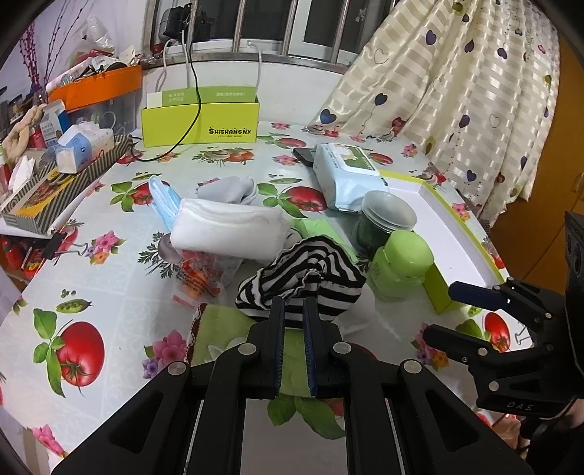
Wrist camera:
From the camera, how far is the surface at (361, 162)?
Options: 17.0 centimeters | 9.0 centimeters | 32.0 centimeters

32.0 centimeters

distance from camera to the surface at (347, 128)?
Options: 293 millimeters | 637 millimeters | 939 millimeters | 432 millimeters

637 millimeters

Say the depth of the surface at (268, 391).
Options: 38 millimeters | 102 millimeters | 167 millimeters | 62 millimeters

62 millimeters

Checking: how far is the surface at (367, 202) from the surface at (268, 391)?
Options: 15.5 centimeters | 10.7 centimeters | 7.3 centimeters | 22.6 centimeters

22.6 centimeters

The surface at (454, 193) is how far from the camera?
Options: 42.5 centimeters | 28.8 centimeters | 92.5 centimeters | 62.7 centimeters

42.5 centimeters

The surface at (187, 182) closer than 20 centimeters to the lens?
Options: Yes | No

No

